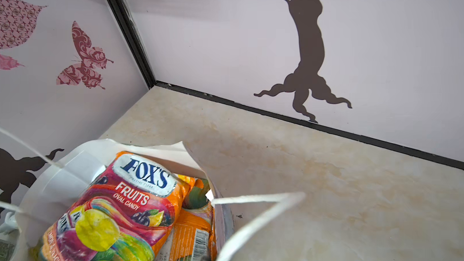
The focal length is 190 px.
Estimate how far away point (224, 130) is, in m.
0.56
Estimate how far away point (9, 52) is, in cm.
46.7
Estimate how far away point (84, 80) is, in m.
0.62
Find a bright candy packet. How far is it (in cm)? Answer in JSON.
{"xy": [103, 243], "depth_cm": 18.5}
